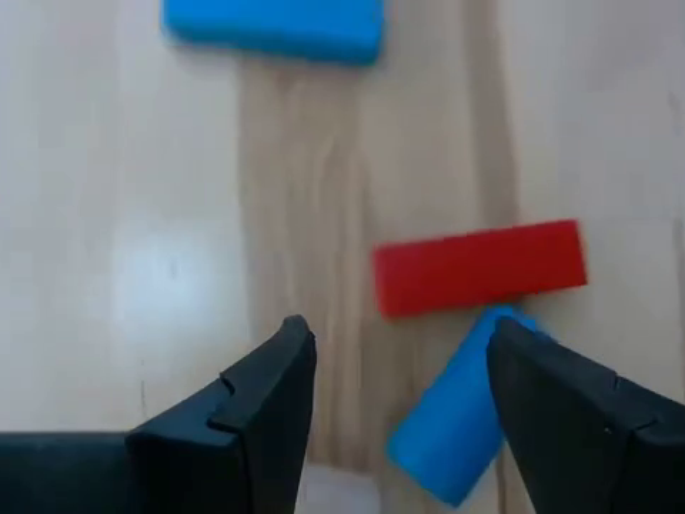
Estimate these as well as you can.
Distance of point (140, 260) from camera < 0.1 metres? No.
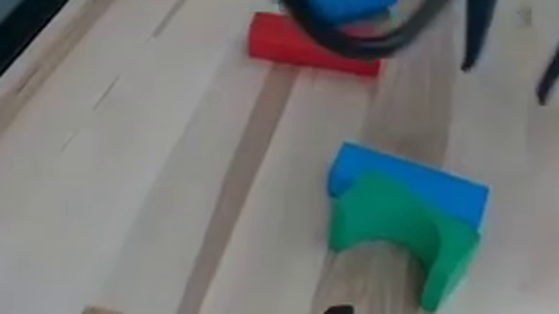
Distance of point (99, 299) from camera < 0.5 metres? Yes.
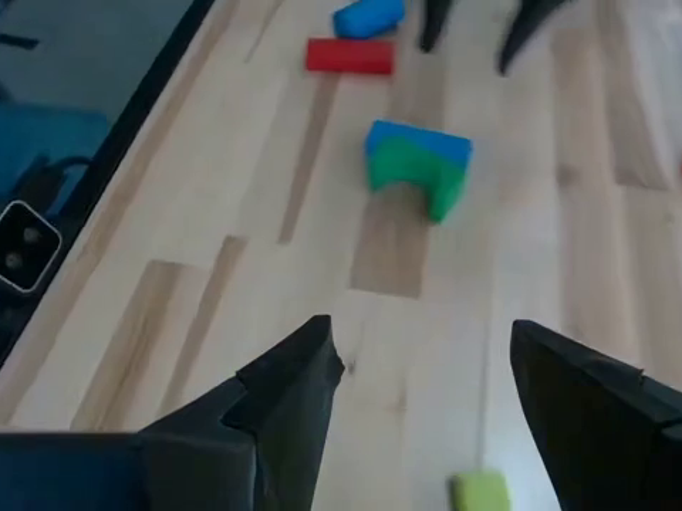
Distance of point (452, 216) from camera < 0.8 metres? Yes.
